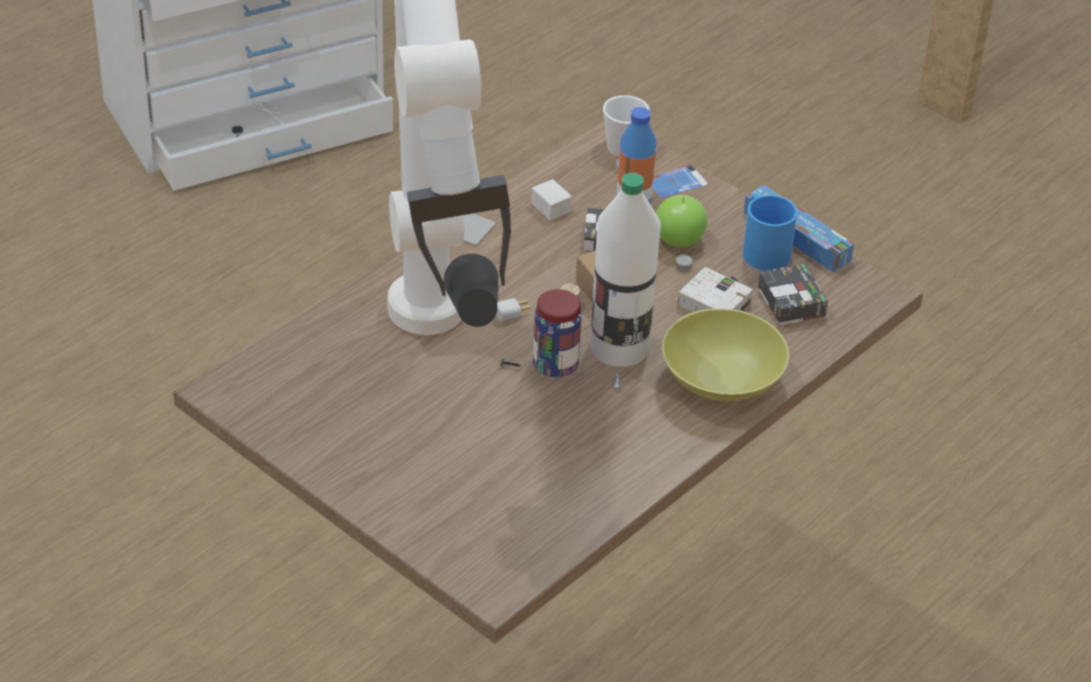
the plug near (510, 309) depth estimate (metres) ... 3.43
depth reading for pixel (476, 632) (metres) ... 4.22
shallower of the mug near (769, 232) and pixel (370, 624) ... mug near (769, 232)
